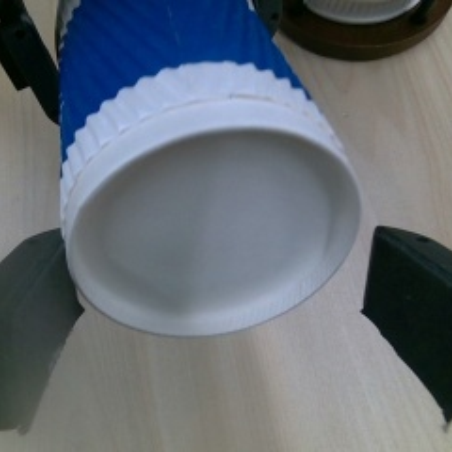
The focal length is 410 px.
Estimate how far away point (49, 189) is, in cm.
22.3
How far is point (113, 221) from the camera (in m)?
0.064
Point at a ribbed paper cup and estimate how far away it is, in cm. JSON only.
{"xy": [209, 202], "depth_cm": 6.4}
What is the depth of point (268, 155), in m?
0.059
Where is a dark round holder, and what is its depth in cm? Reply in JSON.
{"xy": [343, 42], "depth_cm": 22.0}
